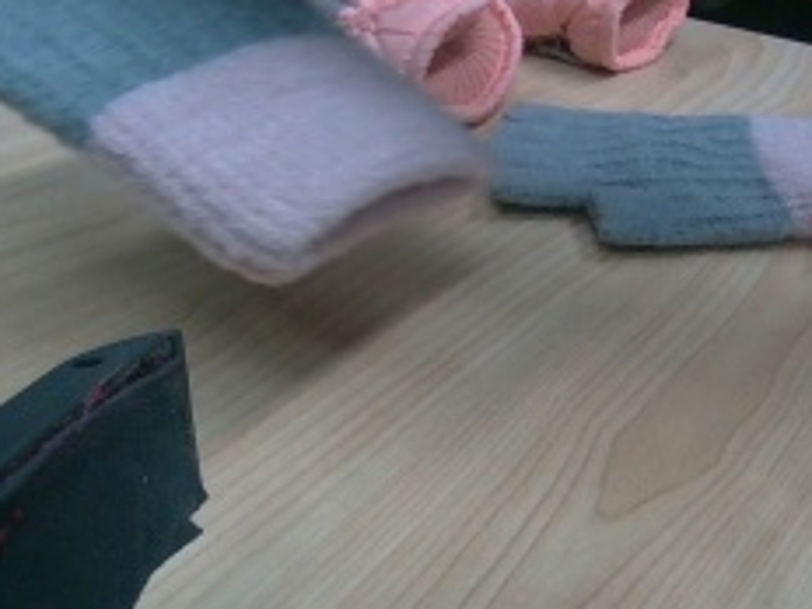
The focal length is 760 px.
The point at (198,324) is 0.0 cm above the tabletop.
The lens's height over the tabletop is 12.9 cm.
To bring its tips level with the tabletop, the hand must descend 5.4 cm.
